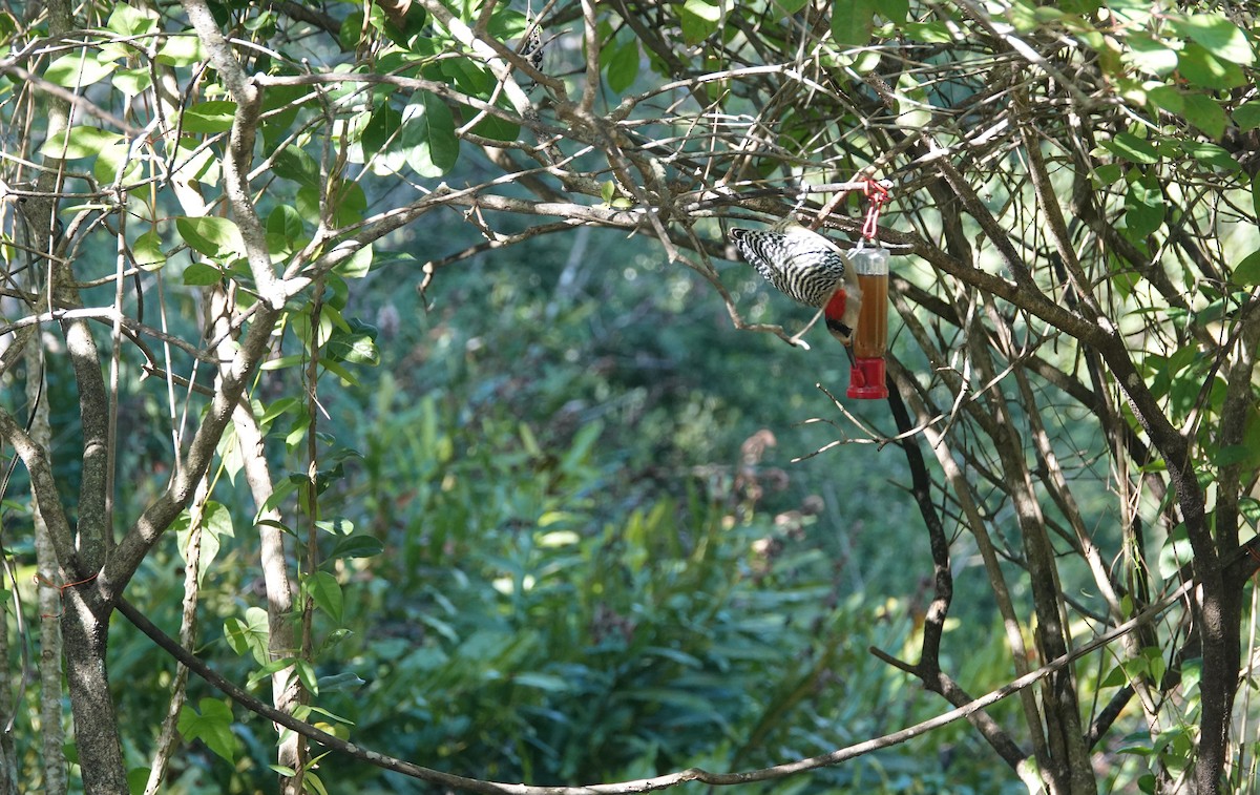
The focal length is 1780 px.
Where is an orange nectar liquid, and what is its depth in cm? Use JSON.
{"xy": [872, 317], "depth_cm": 212.0}
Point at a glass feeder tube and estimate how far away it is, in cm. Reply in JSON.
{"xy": [870, 323], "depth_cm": 212.4}
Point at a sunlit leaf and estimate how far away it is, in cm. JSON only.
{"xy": [429, 137], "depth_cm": 190.6}
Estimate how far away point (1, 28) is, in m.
2.23
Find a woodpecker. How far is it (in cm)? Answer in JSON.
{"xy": [805, 271], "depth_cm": 196.8}
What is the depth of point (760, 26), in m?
2.58
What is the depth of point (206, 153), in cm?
204.6
